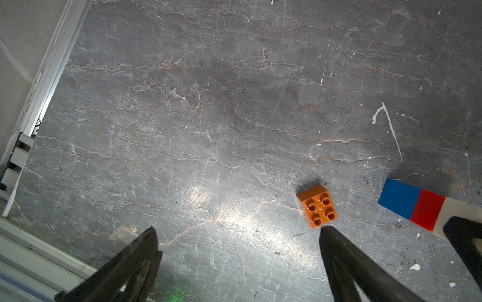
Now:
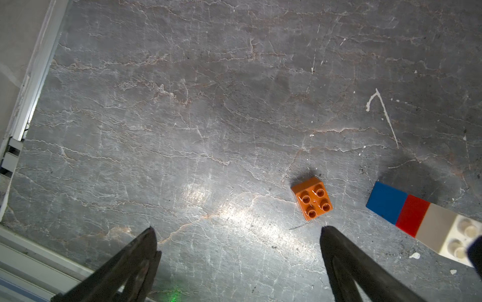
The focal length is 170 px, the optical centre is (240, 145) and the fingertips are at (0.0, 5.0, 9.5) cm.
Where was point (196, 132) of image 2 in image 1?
[206, 136]
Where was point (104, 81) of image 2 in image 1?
[118, 82]
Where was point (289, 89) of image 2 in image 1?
[298, 98]
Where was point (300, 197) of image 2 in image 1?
[306, 205]
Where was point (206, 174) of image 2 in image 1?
[213, 178]
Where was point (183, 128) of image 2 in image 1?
[193, 132]
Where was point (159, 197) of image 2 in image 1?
[167, 198]
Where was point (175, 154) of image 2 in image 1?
[184, 157]
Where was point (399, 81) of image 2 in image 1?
[405, 96]
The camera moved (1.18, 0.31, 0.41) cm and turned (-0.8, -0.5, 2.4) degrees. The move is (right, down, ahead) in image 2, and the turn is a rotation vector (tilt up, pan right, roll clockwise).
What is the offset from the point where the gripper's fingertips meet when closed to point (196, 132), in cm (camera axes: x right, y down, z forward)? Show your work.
In image 1: (206, 136)
Lens distortion: small
With the camera's turn undone = (206, 136) rotated by (0.8, 0.5, -2.4) degrees = (207, 135)
Shift in x = 207 − 196 = 11 px
Pixels from centre = 207 − 240 = -33 px
Depth = (focal length × move right − pixels from centre × move ahead) ÷ shift = (170 × 1.18 − (-33) × 0.41) ÷ 11 = (200.6 − (-13.53)) ÷ 11 = 214.13 ÷ 11 = 19.5 cm
Right of the camera = (x − centre x) × depth ÷ focal length = (196 − 240) × 19.5 ÷ 170 = -5.0 cm
Down from the camera = (y − centre y) × depth ÷ focal length = (132 − 145) × 19.5 ÷ 170 = -1.5 cm
Offset = (right, down, depth) − fingertips = (-5.0, -1.5, 19.5) − (0.0, 5.0, 9.5) = (-5.0, -6.5, 10.0) cm
Would the fingertips close on that exact spot? no
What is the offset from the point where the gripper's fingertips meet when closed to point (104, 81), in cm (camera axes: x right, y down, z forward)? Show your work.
In image 1: (118, 82)
Lens distortion: small
With the camera's turn undone = (118, 82) rotated by (0.8, 0.5, -2.4) degrees = (117, 85)
Shift in x = 117 − 104 = 13 px
Pixels from centre = 117 − 240 = -123 px
Depth = (focal length × move right − pixels from centre × move ahead) ÷ shift = (170 × 1.18 − (-123) × 0.41) ÷ 13 = (200.6 − (-50.43)) ÷ 13 = 251.03 ÷ 13 = 19.3 cm
Right of the camera ≈ -15.5 cm
Down from the camera ≈ -6.8 cm
Offset = (right, down, depth) − fingertips = (-15.5, -6.8, 19.3) − (0.0, 5.0, 9.5) = (-15.5, -11.8, 9.8) cm
Would the fingertips close on that exact spot? no
